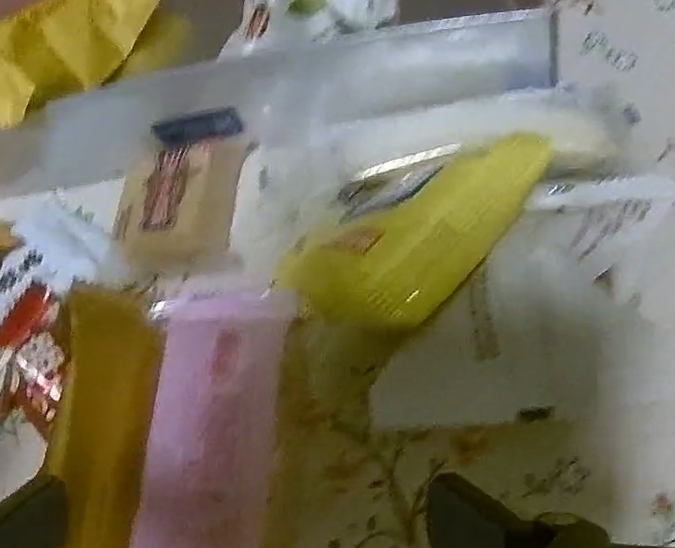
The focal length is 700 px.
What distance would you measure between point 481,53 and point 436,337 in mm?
96

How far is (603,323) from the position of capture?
0.173 m

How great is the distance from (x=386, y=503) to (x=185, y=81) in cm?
14.6

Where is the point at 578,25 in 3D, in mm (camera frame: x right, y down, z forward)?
(97, -99, 254)

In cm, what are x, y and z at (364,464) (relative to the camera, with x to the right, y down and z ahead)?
(0.8, 5.2, 18.8)

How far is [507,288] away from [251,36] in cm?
12.5

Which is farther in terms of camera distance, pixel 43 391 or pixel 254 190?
pixel 254 190

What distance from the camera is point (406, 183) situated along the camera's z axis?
207 mm

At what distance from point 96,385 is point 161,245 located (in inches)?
2.20

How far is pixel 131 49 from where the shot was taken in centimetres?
29.7

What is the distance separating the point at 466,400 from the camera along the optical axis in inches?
6.70

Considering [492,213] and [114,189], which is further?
[114,189]

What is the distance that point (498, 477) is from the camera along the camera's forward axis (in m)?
0.179

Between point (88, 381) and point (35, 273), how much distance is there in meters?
0.075

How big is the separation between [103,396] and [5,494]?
0.224ft

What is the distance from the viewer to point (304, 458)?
0.191 metres

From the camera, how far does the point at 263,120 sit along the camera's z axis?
0.781 ft

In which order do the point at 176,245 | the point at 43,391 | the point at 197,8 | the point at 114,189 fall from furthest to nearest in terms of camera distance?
the point at 197,8
the point at 114,189
the point at 176,245
the point at 43,391

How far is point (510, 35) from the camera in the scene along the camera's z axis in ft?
0.665

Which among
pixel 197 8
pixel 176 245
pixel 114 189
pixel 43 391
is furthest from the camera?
pixel 197 8

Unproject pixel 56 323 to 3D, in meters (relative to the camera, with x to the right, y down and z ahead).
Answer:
(-0.085, 0.014, 0.201)

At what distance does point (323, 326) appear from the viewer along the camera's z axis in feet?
0.693

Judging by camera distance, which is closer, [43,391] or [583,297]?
[583,297]
